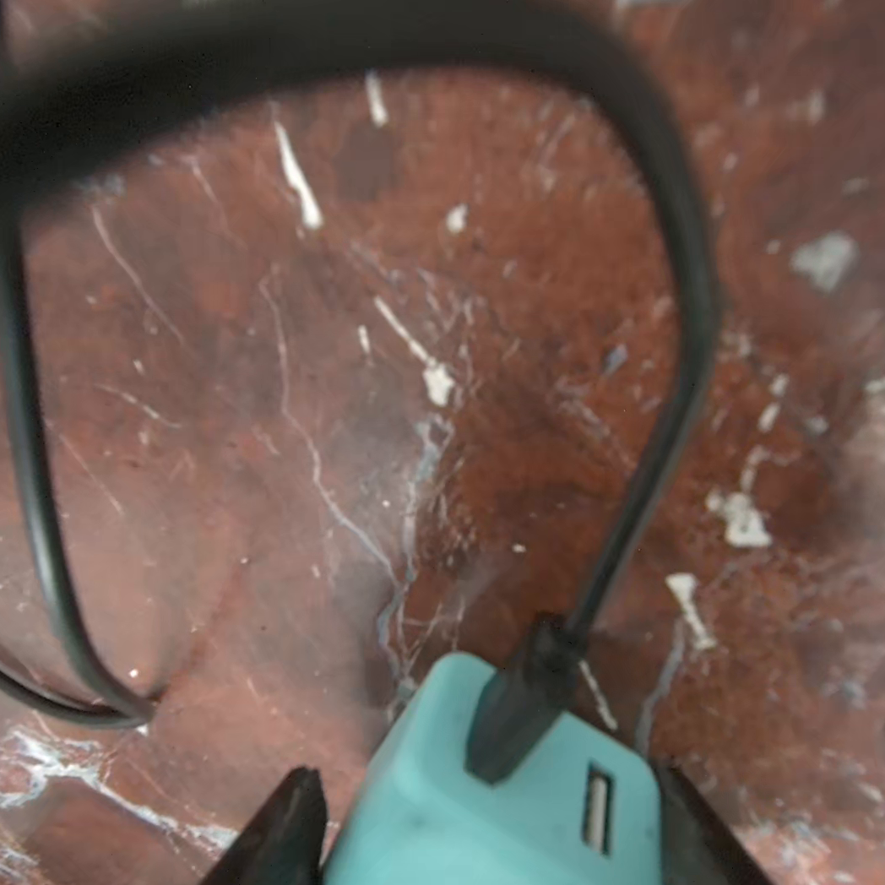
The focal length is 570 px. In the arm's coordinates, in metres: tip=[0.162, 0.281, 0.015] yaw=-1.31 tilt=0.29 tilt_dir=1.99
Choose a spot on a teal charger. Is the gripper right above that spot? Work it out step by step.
Teal charger: at (478, 862)
Going straight down, the gripper lands at: (483, 793)
Gap right in the picture ~ 0.004 m
Gap up in the picture ~ 0.012 m (as if seen from straight overhead; perspective puts the point's pixel below the landing spot)
Picture right, in the arm's axes = (cos(yaw), sin(yaw)) = (cos(-1.31), sin(-1.31)) = (0.258, -0.966)
Picture up, in the arm's axes = (-sin(yaw), cos(yaw)) = (0.966, 0.258)
Move = gap right * picture right + gap up * picture up = 0.004 * (0.258, -0.966) + 0.012 * (0.966, 0.258) = (0.013, -0.001) m
Goal = tip + move = (0.162, 0.281) + (0.013, -0.001) = (0.175, 0.280) m
Distance to move = sqrt(0.013**2 + (-0.001)**2) = 0.013 m
Lined up (within 0.02 m)? 0.013 < 0.02, so yes
